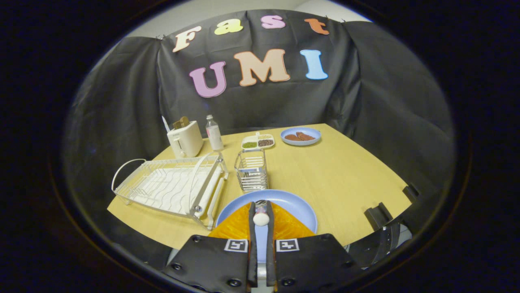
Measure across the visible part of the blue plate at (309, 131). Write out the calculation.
Actual size ≈ 20.3 cm
Edge pixels: (280, 136), (320, 136)
Size in pixels = 320 - 280 = 40 px
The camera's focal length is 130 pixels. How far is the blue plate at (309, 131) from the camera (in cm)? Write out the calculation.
Distance from the camera = focal length × actual size / size in pixels = 130 × 20.3 / 40 = 66.0 cm
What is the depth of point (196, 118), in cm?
93.4
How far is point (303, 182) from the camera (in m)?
0.366
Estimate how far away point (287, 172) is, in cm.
42.5
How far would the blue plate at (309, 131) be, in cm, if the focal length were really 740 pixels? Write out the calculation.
Distance from the camera = focal length × actual size / size in pixels = 740 × 20.3 / 40 = 375.6 cm
